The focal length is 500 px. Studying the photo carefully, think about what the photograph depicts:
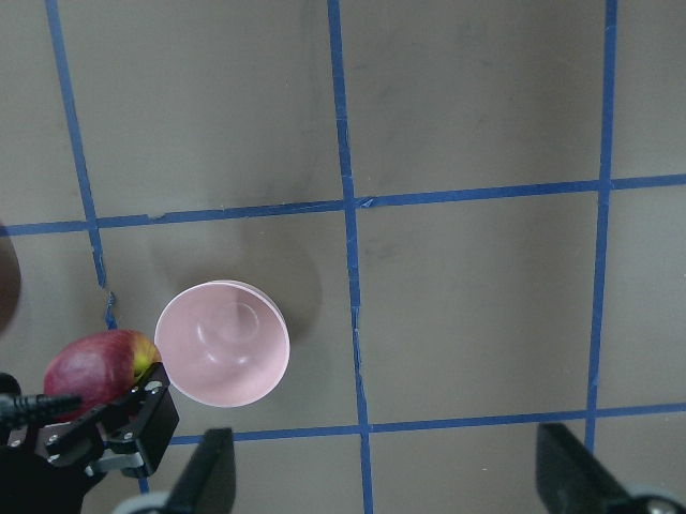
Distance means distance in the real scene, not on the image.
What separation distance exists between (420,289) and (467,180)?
0.113 meters

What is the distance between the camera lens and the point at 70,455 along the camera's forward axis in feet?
0.948

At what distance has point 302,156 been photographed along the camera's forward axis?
17.85 inches

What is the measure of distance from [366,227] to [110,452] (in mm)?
276

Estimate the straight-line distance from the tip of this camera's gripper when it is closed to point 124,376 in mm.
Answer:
245

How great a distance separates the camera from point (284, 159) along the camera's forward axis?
45.4 centimetres

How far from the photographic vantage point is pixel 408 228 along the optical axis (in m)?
0.469

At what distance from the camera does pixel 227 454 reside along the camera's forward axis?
0.138m

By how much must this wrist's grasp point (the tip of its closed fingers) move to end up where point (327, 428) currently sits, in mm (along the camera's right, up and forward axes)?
(-30, -121, 362)

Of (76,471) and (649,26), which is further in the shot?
(649,26)

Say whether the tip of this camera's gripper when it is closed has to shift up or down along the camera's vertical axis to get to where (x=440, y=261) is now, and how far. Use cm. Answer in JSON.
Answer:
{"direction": "up", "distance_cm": 5.5}

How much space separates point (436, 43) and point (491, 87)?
0.201 feet

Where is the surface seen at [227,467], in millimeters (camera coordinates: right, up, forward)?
(-32, -58, 139)

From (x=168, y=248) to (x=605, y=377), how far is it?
45.4 centimetres

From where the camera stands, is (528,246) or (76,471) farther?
(528,246)

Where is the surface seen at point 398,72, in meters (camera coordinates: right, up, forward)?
(0.047, 0.163, 0.435)

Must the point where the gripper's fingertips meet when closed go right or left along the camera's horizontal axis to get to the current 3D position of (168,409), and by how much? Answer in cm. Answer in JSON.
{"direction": "left", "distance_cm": 13.5}

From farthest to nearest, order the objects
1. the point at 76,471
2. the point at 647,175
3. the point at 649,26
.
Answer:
the point at 647,175 > the point at 649,26 > the point at 76,471

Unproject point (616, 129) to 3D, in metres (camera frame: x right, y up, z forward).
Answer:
(0.245, 0.117, 0.446)

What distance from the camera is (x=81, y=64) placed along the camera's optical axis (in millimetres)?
434

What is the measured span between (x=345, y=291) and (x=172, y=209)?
182 mm

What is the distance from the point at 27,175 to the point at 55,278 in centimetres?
10.1

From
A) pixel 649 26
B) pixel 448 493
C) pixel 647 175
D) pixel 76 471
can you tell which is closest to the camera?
pixel 76 471

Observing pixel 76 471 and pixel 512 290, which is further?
pixel 512 290

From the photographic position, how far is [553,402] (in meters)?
0.513

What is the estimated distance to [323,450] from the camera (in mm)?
529

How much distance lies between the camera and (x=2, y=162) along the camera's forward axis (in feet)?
1.493
